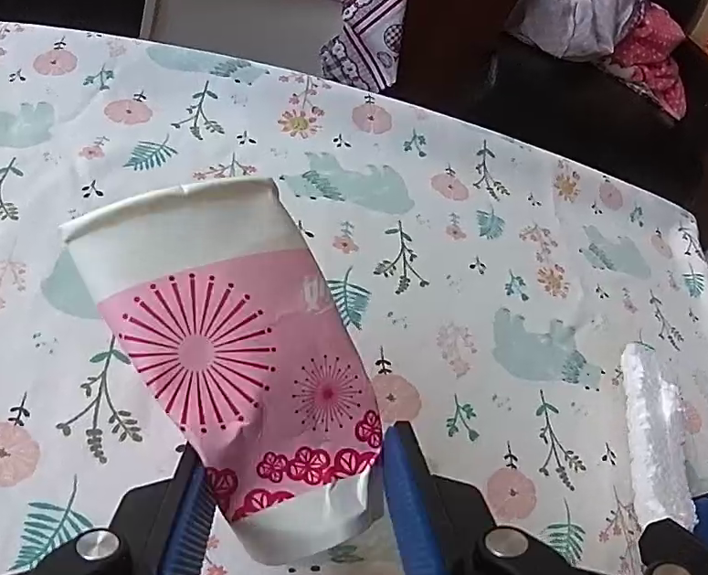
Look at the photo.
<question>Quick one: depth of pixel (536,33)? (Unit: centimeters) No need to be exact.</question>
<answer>94 cm</answer>
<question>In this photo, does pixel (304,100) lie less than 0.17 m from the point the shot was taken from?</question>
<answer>no</answer>
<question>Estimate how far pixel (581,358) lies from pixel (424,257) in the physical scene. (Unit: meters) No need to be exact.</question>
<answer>0.09 m</answer>
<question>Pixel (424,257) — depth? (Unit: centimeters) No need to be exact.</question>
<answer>26 cm</answer>
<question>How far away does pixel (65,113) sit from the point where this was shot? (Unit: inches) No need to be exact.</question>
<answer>9 in</answer>
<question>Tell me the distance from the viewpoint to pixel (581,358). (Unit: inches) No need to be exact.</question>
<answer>10 in</answer>
